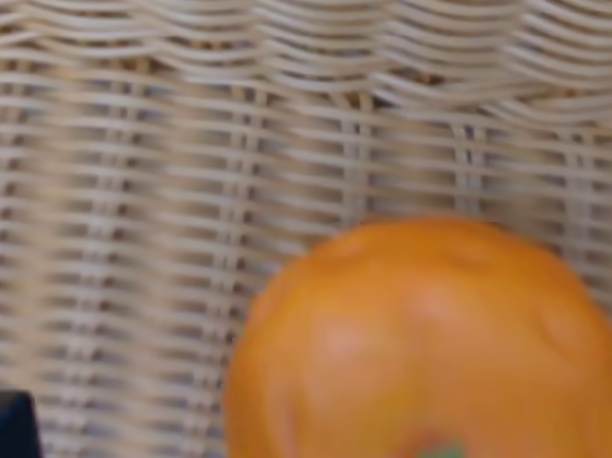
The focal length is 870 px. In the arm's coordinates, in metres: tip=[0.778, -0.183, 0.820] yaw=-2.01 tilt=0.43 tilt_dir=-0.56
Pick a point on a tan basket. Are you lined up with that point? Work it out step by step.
Tan basket: at (167, 78)
Spot straight below the gripper: (383, 411)
Gap right in the image ≈ -0.041 m
Gap up in the image ≈ 0.060 m
Image right, in the arm's axes = (cos(yaw), sin(yaw)) = (cos(-2.01), sin(-2.01)) = (-0.425, -0.905)
Image up, in the arm's axes = (-sin(yaw), cos(yaw)) = (0.905, -0.425)
Move = gap right · image right + gap up · image up = -0.041 · (-0.425, -0.905) + 0.060 · (0.905, -0.425) = (0.072, 0.012) m
Target = tip + move = (0.778, -0.183) + (0.072, 0.012) = (0.850, -0.171) m
Length of the move = √(0.072² + 0.012²) = 0.073 m
Lined up (within 0.02 m)? 0.073 ≥ 0.02, so no
